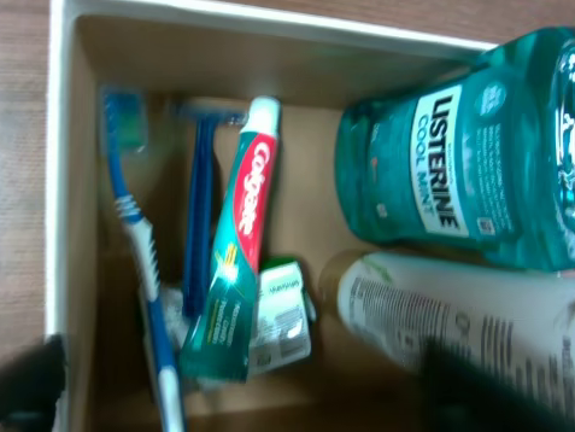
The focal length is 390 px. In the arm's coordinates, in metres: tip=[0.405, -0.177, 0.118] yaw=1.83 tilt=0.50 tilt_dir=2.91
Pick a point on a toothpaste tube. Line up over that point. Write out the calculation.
Toothpaste tube: pixel (213, 352)
Where the gripper would land: (190, 278)
Offset right in the image ≈ 0.009 m
Offset up in the image ≈ -0.031 m
Image right, in the arm's axes = (cos(yaw), sin(yaw)) = (cos(1.83), sin(1.83)) = (-0.256, 0.967)
Image up, in the arm's axes = (-sin(yaw), cos(yaw)) = (-0.967, -0.256)
Move = offset right · image right + offset up · image up = 0.009 · (-0.256, 0.967) + (-0.031) · (-0.967, -0.256) = (0.028, 0.017) m
Goal = tip + move = (0.405, -0.177) + (0.028, 0.017) = (0.433, -0.160) m
Length of the move = √(0.028² + 0.017²) = 0.033 m
Lined up before the move (within 0.02 m)? 0.033 ≥ 0.02, so no
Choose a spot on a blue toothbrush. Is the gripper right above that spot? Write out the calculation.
Blue toothbrush: pixel (152, 303)
Where the gripper would land: (190, 278)
Offset right in the image ≈ -0.019 m
Offset up in the image ≈ -0.007 m
Image right, in the arm's axes = (cos(yaw), sin(yaw)) = (cos(1.83), sin(1.83)) = (-0.256, 0.967)
Image up, in the arm's axes = (-sin(yaw), cos(yaw)) = (-0.967, -0.256)
Move = offset right · image right + offset up · image up = -0.019 · (-0.256, 0.967) + (-0.007) · (-0.967, -0.256) = (0.012, -0.017) m
Goal = tip + move = (0.405, -0.177) + (0.012, -0.017) = (0.417, -0.194) m
Length of the move = √(0.012² + (-0.017)²) = 0.021 m
Lined up (within 0.02 m)? 0.021 ≥ 0.02, so no
